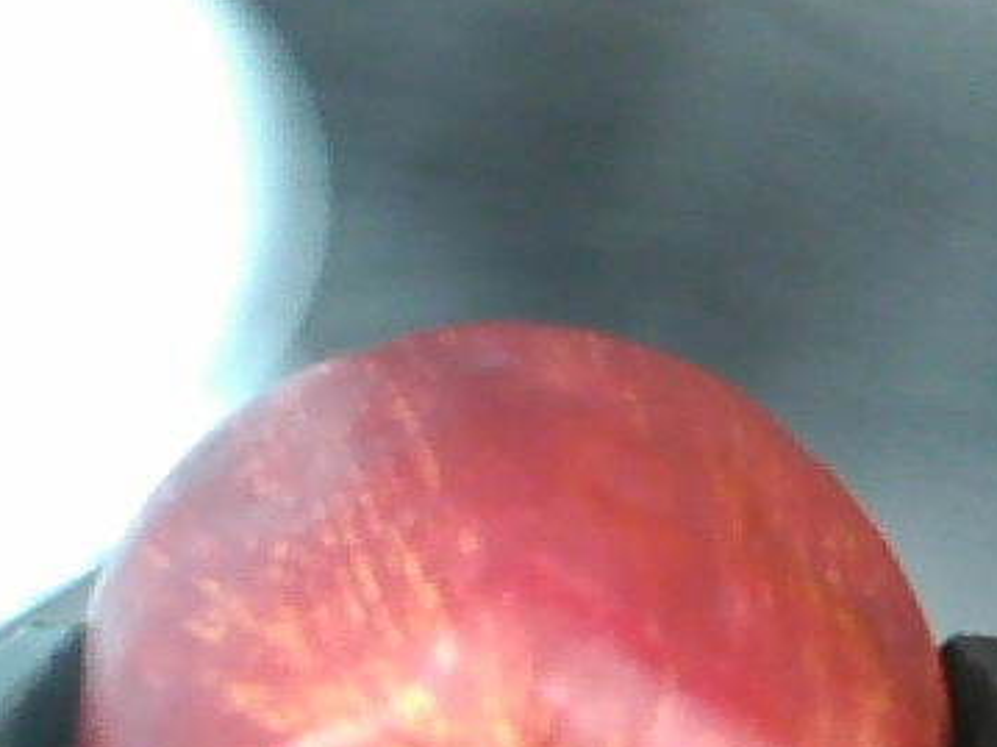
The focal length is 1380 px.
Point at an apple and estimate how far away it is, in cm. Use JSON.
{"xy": [515, 687], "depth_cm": 9.0}
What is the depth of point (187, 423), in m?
0.239
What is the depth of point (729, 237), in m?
0.290
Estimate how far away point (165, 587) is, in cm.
10.0
